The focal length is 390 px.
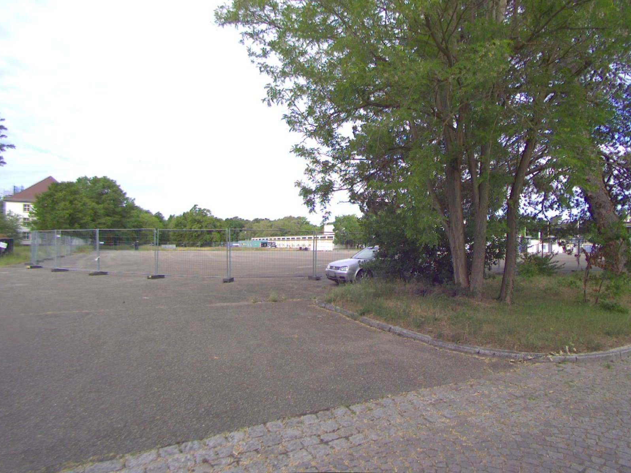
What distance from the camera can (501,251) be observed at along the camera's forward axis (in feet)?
31.6

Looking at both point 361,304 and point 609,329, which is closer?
point 609,329

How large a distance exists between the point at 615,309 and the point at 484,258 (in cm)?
298

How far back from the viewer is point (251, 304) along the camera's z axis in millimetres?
9478

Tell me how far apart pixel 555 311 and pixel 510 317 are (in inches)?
41.8

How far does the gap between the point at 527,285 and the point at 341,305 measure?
694cm

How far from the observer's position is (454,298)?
8508mm

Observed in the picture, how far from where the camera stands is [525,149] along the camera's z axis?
8.82 metres

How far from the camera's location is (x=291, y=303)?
31.9 ft

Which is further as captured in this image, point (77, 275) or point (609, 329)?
point (77, 275)

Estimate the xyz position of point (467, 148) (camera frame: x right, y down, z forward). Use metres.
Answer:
(3.12, -1.75, 7.82)

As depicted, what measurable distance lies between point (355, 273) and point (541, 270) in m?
10.2

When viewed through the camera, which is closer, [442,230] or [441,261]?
[442,230]

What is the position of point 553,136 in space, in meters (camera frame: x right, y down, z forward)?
(2.96, -1.19, 4.67)

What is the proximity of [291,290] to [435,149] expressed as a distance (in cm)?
620

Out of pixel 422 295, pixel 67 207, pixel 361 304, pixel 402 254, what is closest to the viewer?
pixel 361 304

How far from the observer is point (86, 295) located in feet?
34.6

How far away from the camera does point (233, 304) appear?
9418 millimetres

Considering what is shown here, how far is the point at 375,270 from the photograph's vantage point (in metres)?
11.2

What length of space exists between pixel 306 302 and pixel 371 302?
2.39 m

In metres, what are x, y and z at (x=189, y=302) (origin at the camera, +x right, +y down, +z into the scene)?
(-3.07, 1.57, 9.72)

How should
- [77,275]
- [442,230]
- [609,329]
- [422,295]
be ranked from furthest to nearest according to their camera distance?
[77,275], [442,230], [422,295], [609,329]

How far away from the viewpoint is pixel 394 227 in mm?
10746
